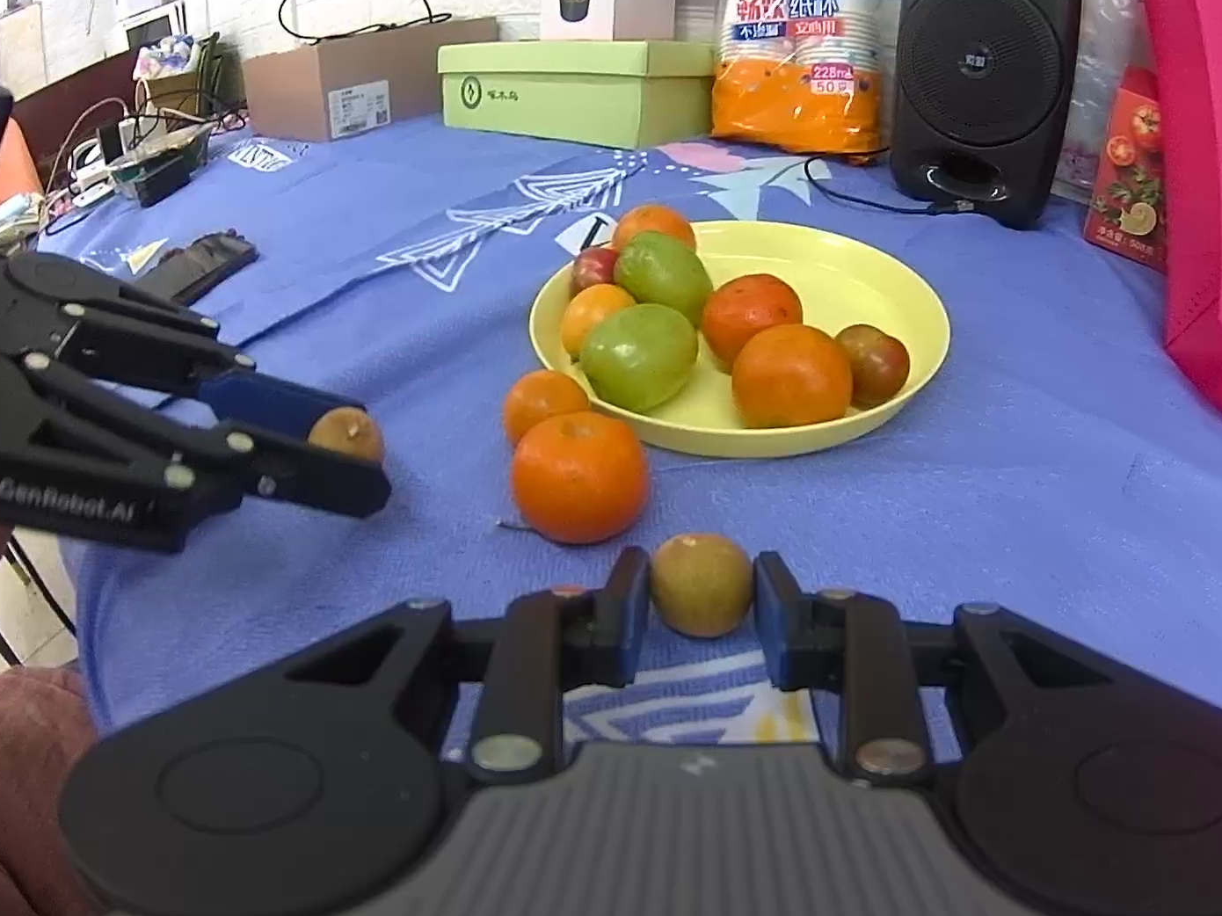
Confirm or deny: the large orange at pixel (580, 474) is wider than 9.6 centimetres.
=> No
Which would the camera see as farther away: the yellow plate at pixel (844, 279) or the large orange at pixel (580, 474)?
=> The yellow plate is further away.
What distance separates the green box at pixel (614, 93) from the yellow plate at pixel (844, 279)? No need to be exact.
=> Best guess: 30 centimetres.
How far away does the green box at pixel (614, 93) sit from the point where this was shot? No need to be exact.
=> 51 centimetres from the camera.
